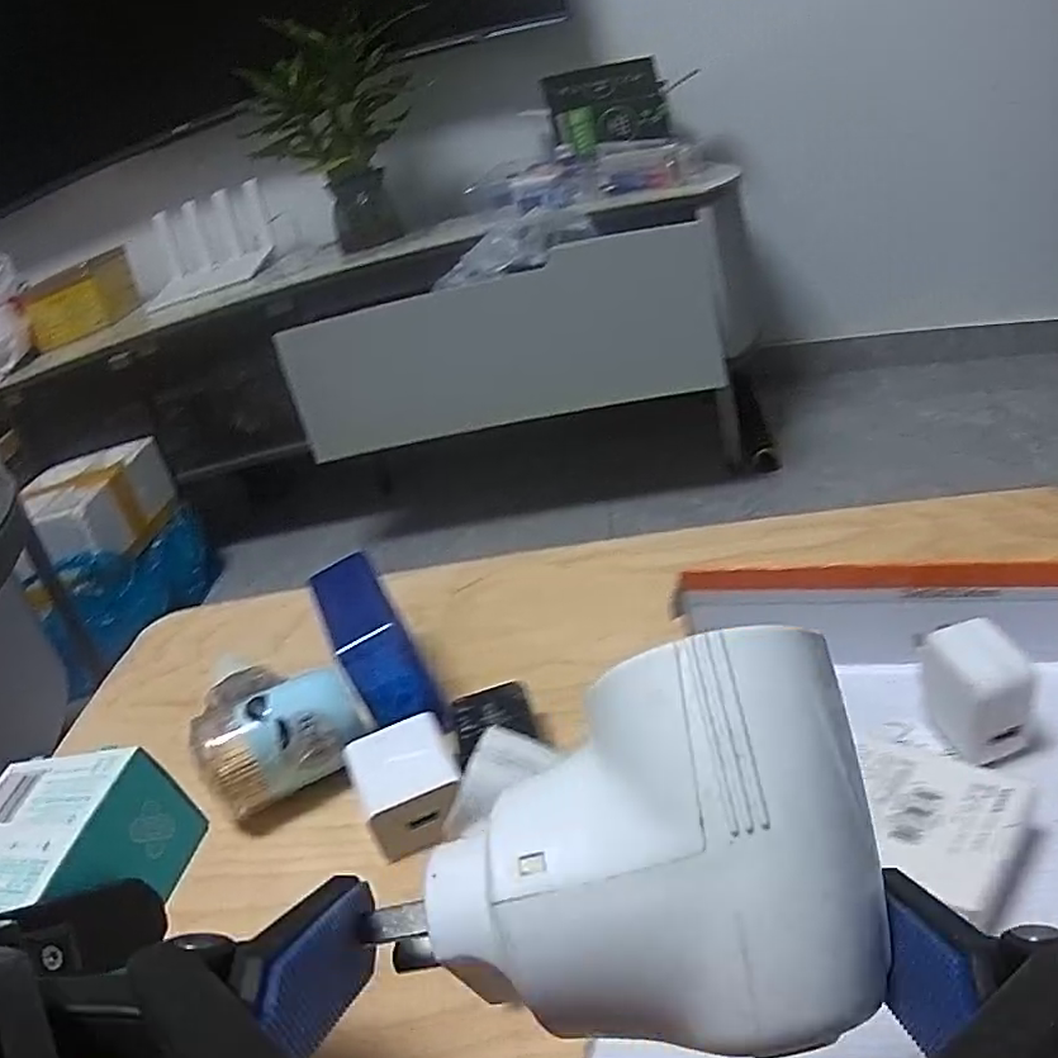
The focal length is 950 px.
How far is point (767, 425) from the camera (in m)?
1.55
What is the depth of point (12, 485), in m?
0.74
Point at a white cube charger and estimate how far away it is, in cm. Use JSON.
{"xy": [406, 787], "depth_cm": 35.0}
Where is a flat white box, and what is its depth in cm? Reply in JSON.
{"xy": [948, 816], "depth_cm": 28.0}
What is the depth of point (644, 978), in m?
0.11
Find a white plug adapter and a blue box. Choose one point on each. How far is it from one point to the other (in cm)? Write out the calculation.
White plug adapter: at (705, 854), depth ≈ 10.6 cm
Blue box: at (368, 640), depth ≈ 38.3 cm
Offset in the image plane ≈ 11.5 cm
Depth offset = 38.3 − 10.6 = 27.7 cm
Straight-line distance = √(offset in the image plane² + depth offset²) = √(11.5² + 27.7²) = 30.0 cm
